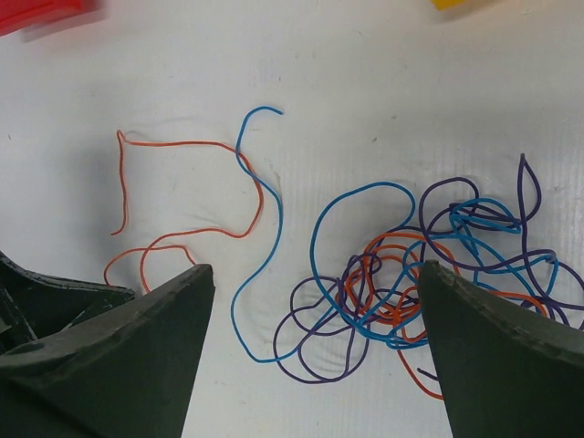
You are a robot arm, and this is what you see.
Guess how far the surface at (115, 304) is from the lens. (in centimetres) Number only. 31.1
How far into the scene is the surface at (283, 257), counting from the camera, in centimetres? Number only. 26.9
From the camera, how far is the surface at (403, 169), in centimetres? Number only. 22.6
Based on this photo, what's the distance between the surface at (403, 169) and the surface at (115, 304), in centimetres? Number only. 23.7
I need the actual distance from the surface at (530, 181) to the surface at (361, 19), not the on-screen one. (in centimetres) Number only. 13.4
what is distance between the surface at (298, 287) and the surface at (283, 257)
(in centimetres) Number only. 2.3
